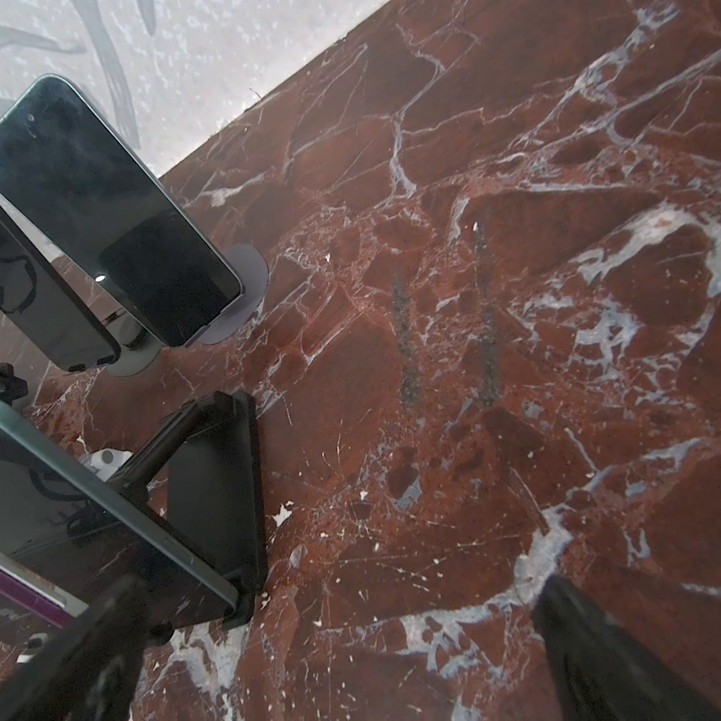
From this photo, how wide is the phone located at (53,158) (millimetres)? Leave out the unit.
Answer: 70
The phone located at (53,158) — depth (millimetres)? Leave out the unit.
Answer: 224
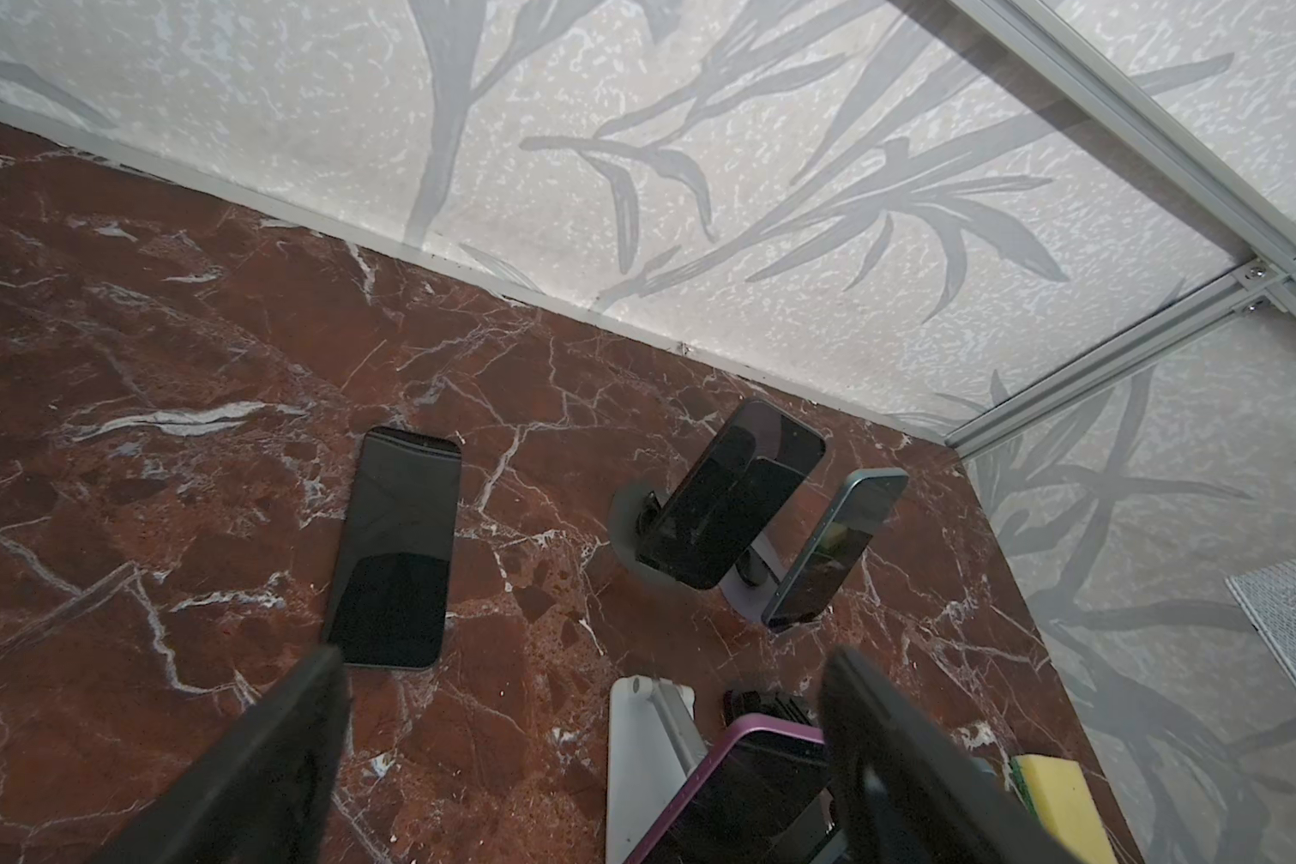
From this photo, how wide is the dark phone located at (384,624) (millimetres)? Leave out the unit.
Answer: 70
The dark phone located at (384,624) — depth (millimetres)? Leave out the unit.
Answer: 352
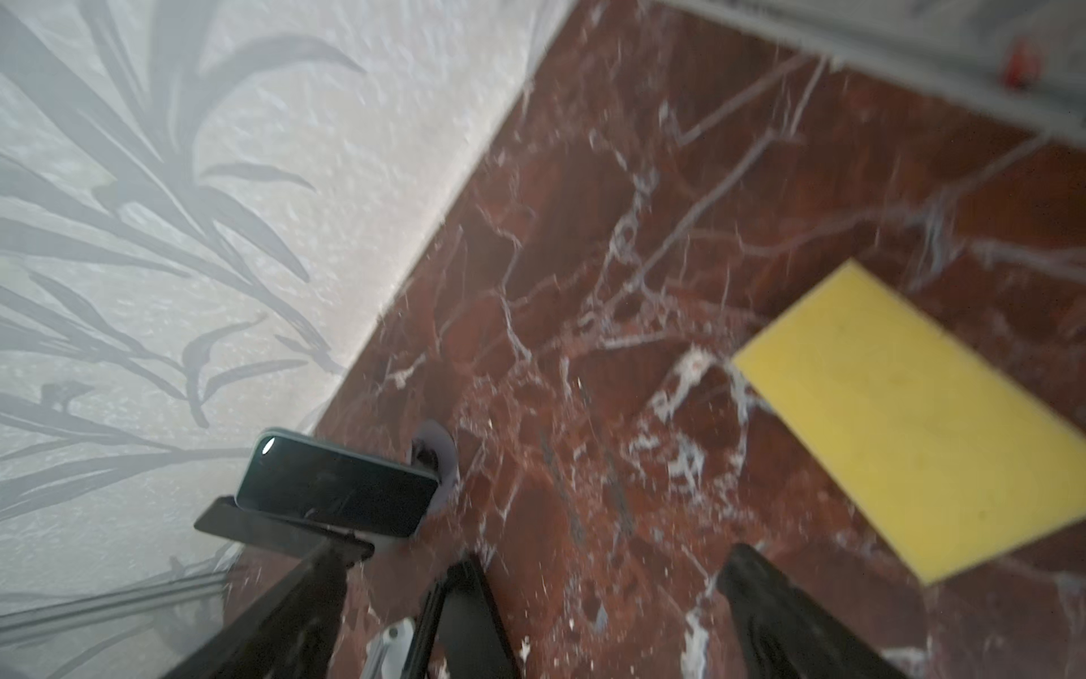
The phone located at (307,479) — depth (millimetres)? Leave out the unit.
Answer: 306
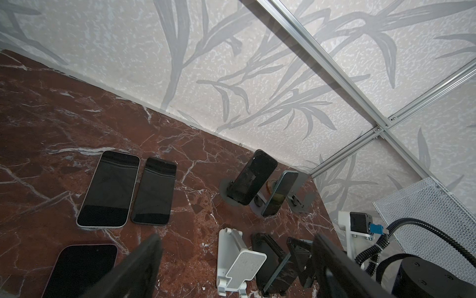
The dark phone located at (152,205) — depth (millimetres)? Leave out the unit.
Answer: 351
